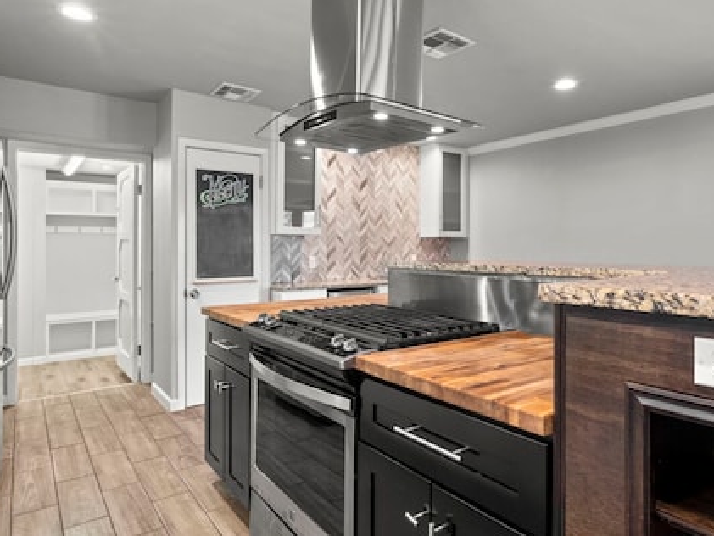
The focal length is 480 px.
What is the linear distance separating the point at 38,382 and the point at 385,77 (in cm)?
453

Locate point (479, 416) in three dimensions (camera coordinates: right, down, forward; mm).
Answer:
(278, 334, 1091)

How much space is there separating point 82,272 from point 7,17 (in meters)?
3.53

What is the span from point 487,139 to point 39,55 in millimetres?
4483

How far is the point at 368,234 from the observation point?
18.4ft

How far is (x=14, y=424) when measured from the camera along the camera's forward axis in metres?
3.60

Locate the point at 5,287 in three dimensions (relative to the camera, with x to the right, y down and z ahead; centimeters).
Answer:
(-180, 9, 253)

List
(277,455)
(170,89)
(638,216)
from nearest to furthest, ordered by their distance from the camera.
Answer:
(277,455), (170,89), (638,216)

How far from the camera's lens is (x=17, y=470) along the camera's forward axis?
9.54 feet

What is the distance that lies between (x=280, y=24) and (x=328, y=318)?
5.93ft

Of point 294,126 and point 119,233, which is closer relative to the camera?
point 294,126

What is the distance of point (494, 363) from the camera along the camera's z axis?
1350 mm

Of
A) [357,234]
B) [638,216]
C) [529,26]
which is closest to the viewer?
[529,26]

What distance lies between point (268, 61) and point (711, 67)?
3144 millimetres

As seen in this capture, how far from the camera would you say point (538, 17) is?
103 inches

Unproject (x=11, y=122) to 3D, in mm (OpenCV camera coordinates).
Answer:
(-2587, -1094, 3632)

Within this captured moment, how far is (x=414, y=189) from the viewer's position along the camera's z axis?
6.05 m

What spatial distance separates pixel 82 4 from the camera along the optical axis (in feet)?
8.23

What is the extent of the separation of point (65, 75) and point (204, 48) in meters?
1.26

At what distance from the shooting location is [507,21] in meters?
2.67

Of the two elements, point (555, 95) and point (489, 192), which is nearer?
point (555, 95)

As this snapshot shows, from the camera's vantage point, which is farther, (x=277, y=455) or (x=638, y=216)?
(x=638, y=216)

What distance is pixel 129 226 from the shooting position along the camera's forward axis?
4.68 metres
